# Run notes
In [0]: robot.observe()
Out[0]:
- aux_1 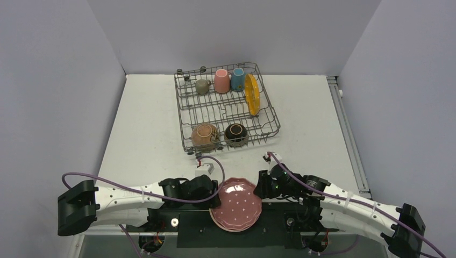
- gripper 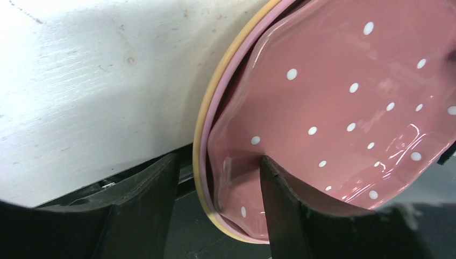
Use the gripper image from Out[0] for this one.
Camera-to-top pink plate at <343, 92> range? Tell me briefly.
I'd say 0.138 meters.
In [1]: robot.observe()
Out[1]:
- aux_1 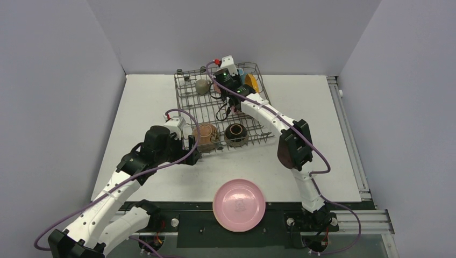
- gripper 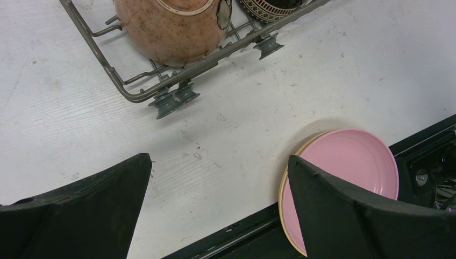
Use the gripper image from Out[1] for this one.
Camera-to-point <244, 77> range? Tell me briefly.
Roughly 0.321 meters from the viewpoint.
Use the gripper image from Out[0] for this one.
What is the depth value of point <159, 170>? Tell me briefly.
That's 0.111 meters.
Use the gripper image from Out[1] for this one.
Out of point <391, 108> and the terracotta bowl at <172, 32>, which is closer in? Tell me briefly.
The terracotta bowl at <172, 32> is nearer the lens.
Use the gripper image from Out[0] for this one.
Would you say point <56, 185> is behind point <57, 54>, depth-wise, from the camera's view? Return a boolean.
True
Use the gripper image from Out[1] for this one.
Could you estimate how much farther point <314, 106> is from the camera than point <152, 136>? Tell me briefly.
The gap is 0.069 meters.
